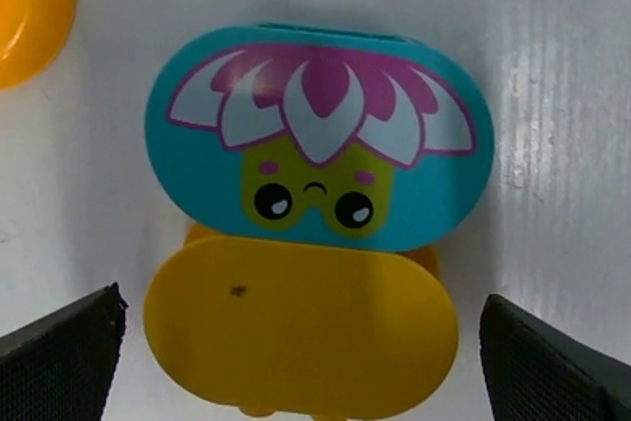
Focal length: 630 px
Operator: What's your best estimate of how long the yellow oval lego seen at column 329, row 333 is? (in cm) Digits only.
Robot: 6.2
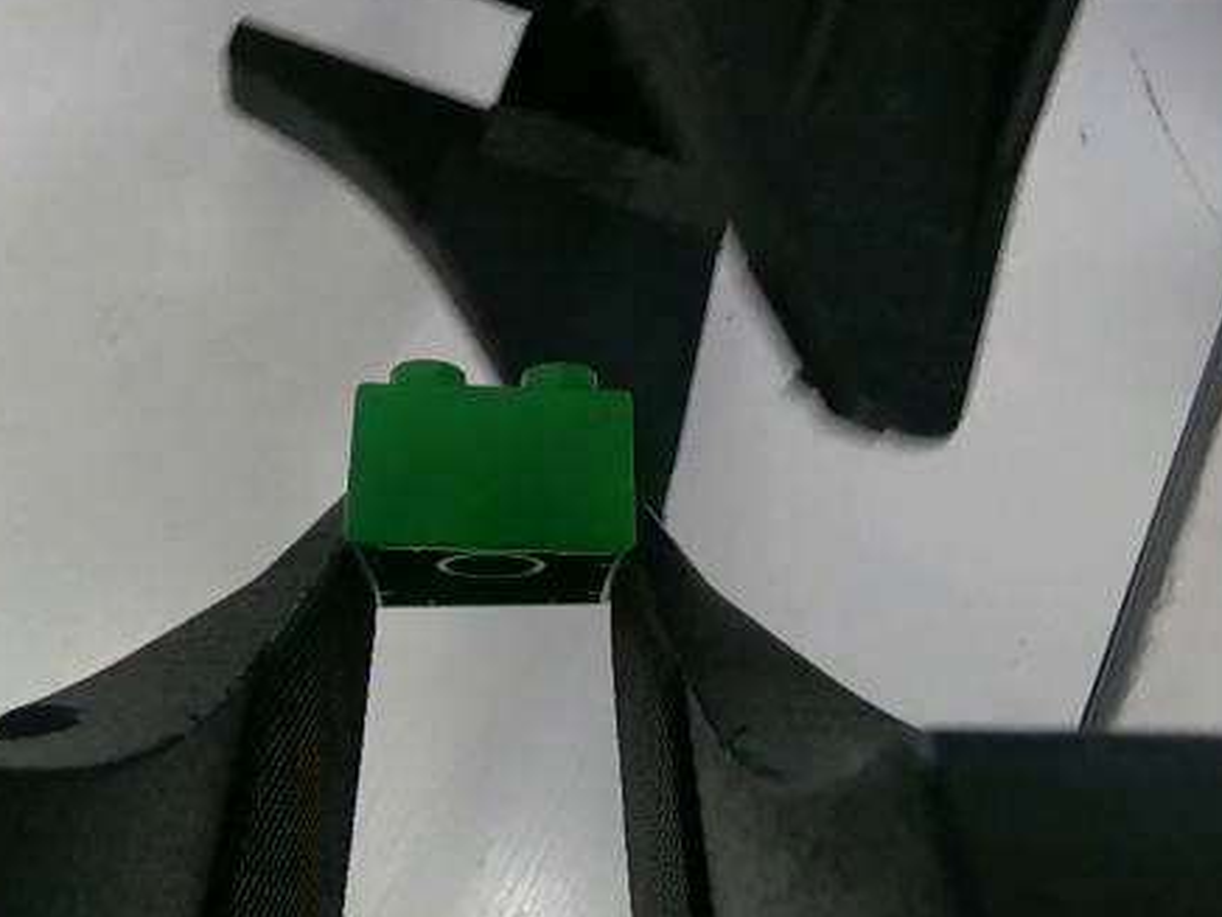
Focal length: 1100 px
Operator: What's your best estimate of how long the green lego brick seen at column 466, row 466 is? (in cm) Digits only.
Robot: 3.1
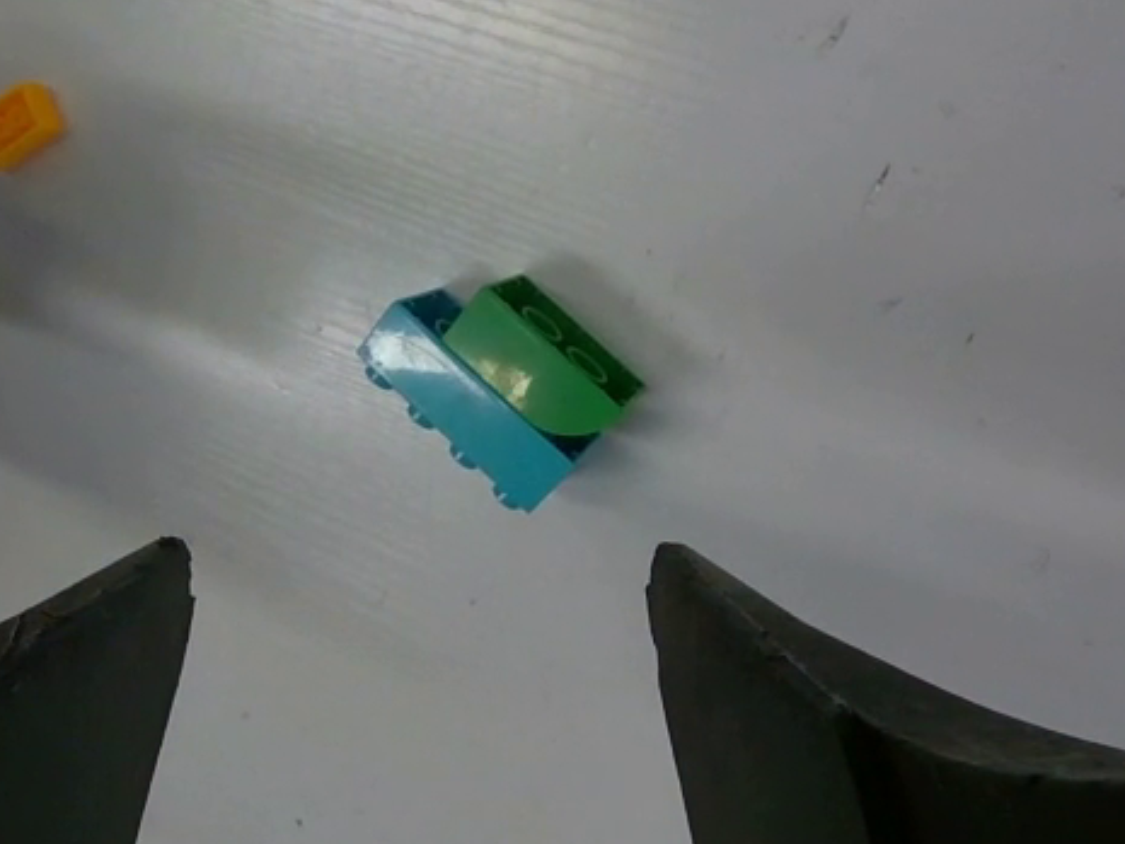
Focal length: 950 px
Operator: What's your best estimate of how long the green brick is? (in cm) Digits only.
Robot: 4.6
